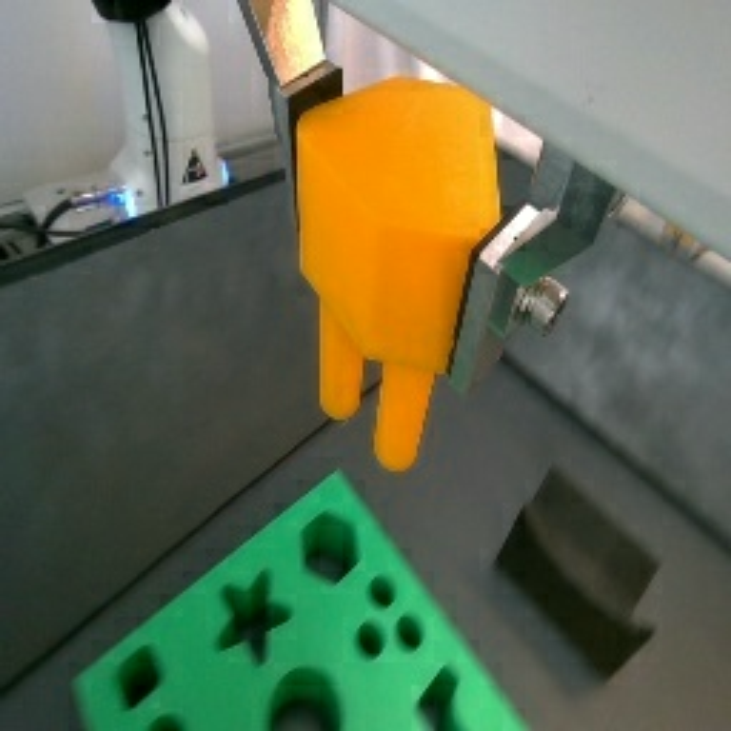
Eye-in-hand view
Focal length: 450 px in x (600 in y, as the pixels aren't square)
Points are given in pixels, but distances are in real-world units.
Measured point to point, pixel (x=441, y=669) and pixel (x=409, y=249) are twelve inches apart.
Pixel (x=269, y=703) lies at roughly twelve inches from the camera.
From the lens, pixel (x=295, y=67) is about five inches away.
As for pixel (x=555, y=64) and pixel (x=409, y=249), the farther away is pixel (x=409, y=249).
distance from pixel (x=295, y=67) to pixel (x=269, y=703) is roughly twelve inches
